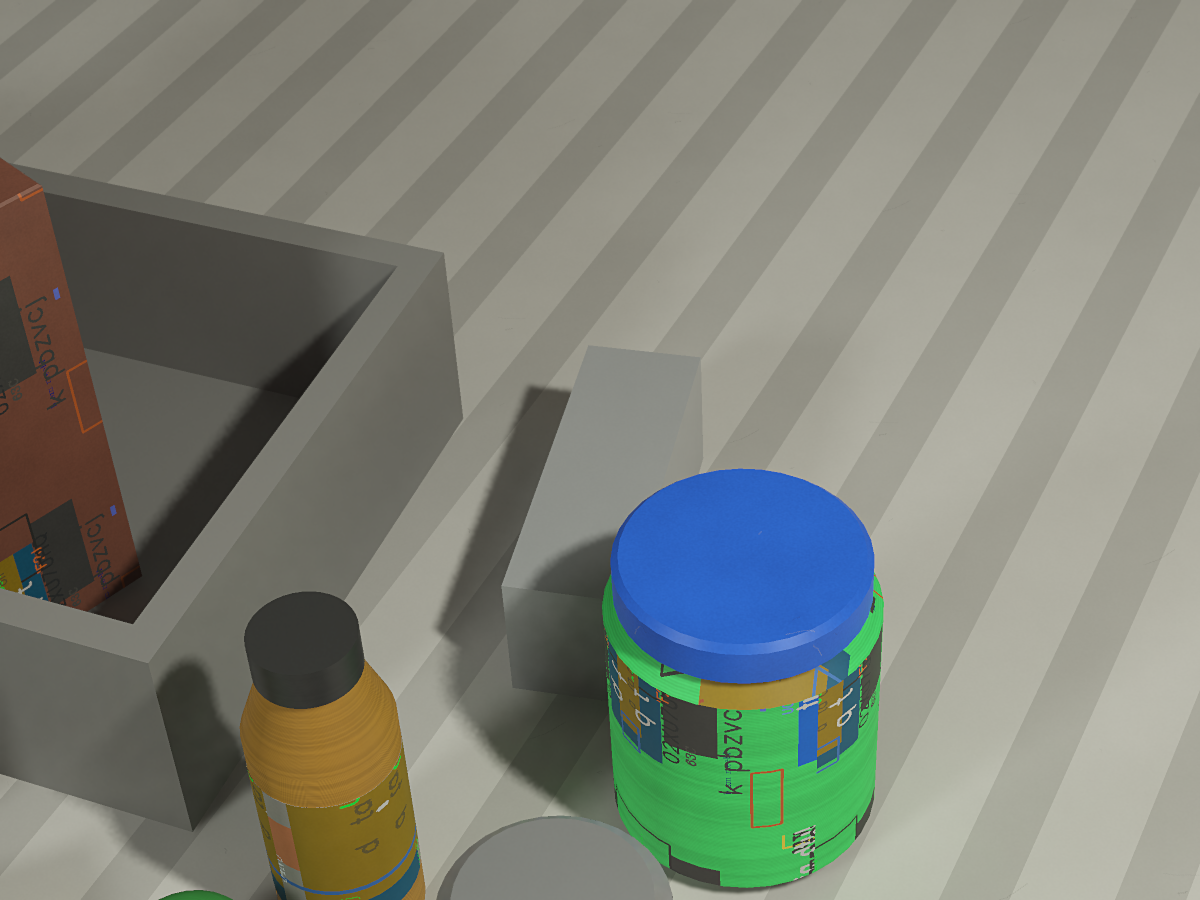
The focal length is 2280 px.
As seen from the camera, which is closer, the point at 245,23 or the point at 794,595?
the point at 794,595

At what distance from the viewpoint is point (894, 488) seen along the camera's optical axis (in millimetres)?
788

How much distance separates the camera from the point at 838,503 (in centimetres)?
63.5

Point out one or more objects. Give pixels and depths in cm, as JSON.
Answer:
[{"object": "block", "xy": [584, 505], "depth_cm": 72.2}, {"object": "bottle", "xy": [326, 757], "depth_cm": 60.0}]

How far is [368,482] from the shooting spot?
0.758 m

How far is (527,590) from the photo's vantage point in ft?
2.282

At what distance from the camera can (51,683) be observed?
2.185 ft

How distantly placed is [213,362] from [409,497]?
10.1 centimetres

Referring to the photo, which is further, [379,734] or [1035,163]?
[1035,163]

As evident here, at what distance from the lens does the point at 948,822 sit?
2.229 ft

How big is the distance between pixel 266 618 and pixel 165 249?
24.9cm

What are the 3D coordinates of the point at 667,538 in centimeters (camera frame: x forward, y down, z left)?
(62.8, 2.4, -1.9)

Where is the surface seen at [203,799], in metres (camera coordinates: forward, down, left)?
(0.692, 0.106, 0.120)

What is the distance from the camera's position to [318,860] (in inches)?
24.59

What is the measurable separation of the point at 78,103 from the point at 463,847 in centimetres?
45.3

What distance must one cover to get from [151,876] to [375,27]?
0.474 metres

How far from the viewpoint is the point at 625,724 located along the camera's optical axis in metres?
0.640

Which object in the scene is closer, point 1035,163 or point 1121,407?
point 1121,407
